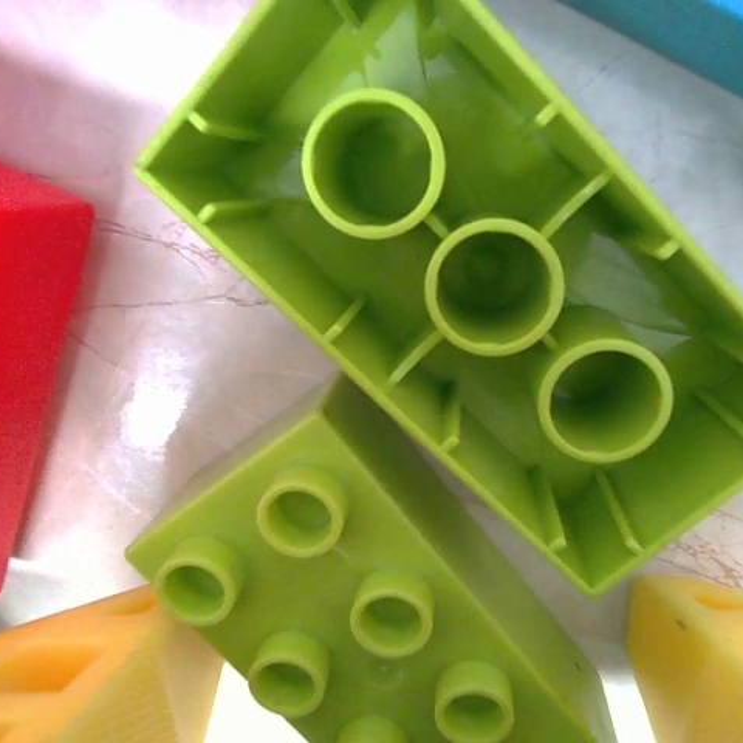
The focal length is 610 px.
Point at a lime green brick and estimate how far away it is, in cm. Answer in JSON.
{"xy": [324, 561], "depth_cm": 6.5}
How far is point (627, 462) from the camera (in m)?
0.077
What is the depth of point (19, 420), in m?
0.077
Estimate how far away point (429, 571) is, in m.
0.064
